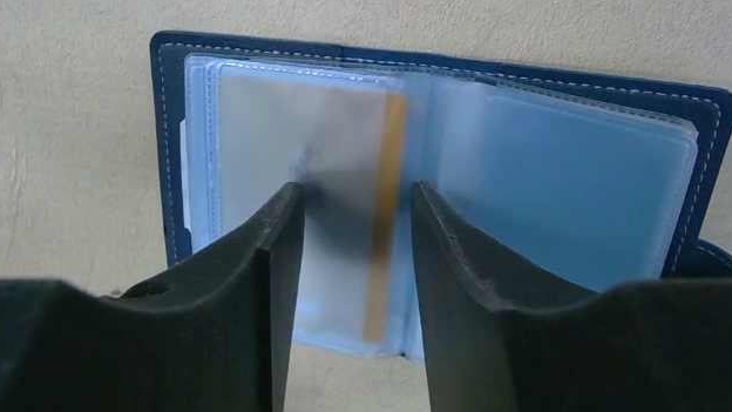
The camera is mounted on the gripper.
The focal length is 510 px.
Question: With a tolerance of 0.03 metres, is the gripper pointed at the wallet? (yes/no)
Answer: no

